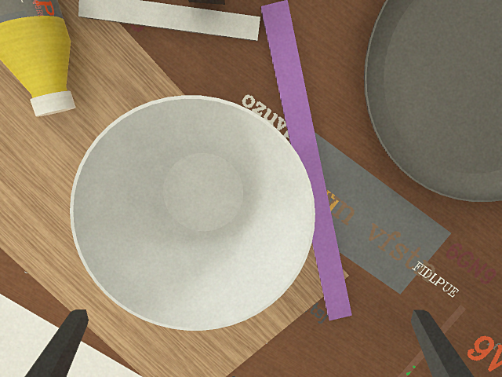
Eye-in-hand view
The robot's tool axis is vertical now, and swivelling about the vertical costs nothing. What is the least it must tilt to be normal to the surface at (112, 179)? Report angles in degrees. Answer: around 62 deg
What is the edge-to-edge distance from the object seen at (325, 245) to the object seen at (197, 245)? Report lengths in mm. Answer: around 38 millimetres
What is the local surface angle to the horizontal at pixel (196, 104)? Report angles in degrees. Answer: around 72 deg
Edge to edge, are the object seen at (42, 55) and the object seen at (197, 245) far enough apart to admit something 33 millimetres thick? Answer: yes
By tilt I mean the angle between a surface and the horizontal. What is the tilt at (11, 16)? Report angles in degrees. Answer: around 6 deg
